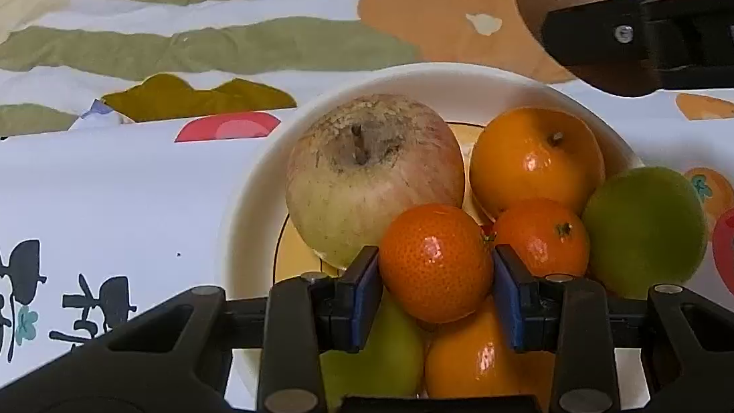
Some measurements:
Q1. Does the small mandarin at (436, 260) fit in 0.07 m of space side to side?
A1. Yes.

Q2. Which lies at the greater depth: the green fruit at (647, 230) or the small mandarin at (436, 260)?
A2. The green fruit.

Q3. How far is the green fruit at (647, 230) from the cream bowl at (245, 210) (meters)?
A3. 0.162 m.

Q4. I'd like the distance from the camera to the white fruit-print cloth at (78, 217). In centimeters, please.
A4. 21.7 cm.

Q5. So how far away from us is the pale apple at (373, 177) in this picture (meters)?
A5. 0.176 m.

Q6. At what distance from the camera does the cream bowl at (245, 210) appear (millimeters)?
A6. 199 mm.

